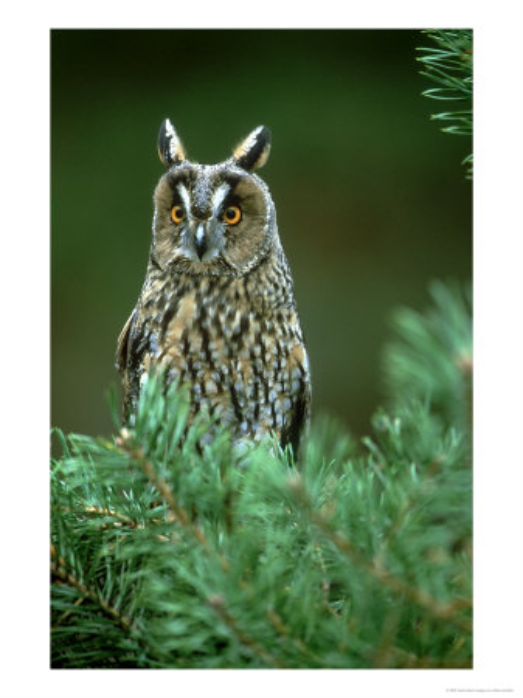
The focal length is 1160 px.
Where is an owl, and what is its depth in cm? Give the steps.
Location: (219, 300)
Endpoints: (166, 120), (241, 439)
Size in the image = sqrt((241 - 166)^2 + (439 - 120)^2) = 328 px
Physical size: about 27.0 cm
Depth = focal length * physical size / size in the image = 1160 * 27.0 / 328 = 95.5 cm
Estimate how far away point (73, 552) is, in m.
0.707
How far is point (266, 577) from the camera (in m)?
0.619
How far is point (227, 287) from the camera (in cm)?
97.2
